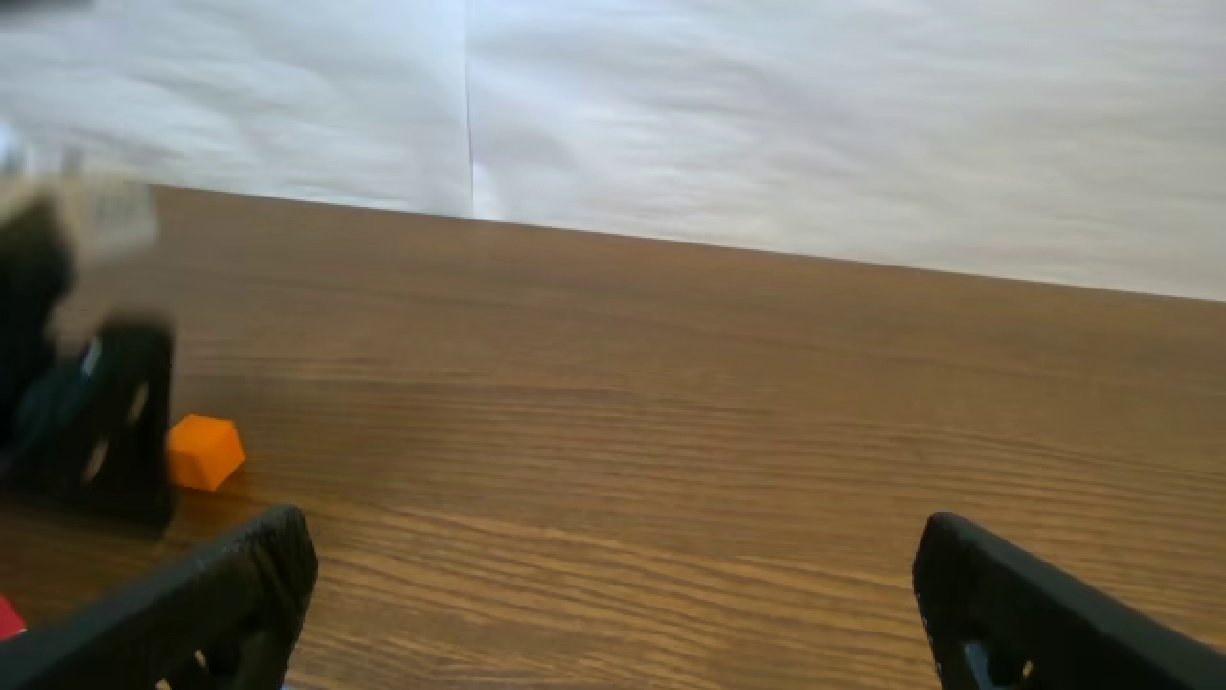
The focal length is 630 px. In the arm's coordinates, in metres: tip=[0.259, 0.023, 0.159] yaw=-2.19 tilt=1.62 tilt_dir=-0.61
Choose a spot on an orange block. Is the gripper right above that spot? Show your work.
Orange block: at (205, 457)
Spot straight below the gripper: below the image
Gap right in the image ≈ -0.209 m
Gap up in the image ≈ 0.154 m
Image right, in the arm's axes = (cos(yaw), sin(yaw)) = (cos(-2.19), sin(-2.19)) = (-0.580, -0.814)
Image up, in the arm's axes = (-sin(yaw), cos(yaw)) = (0.814, -0.580)
Move = gap right × image right + gap up × image up = -0.209 × (-0.580, -0.814) + 0.154 × (0.814, -0.580) = (0.247, 0.081) m
New position = tip + move = (0.259, 0.023) + (0.247, 0.081) = (0.506, 0.104) m
Distance to move = √(0.247² + 0.081²) = 0.260 m
Lined up (within 0.02 m)? 0.260 ≥ 0.02, so no
